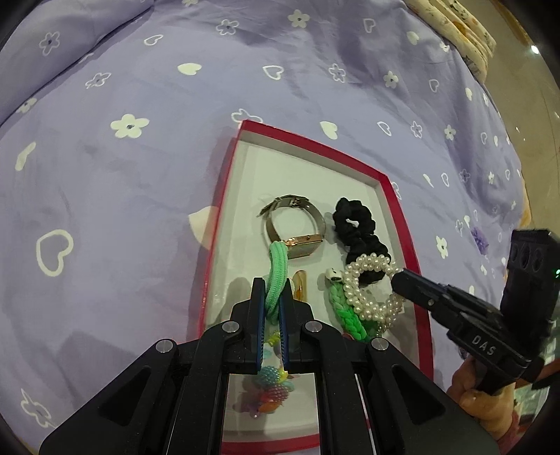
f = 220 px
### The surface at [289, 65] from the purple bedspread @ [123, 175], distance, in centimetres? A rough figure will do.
It comes to 33 centimetres.

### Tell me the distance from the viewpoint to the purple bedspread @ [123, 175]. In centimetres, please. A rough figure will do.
15 centimetres.

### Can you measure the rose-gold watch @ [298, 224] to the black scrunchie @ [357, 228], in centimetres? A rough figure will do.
It's about 6 centimetres.

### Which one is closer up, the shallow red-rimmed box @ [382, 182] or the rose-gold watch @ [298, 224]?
The rose-gold watch, by the look of it.

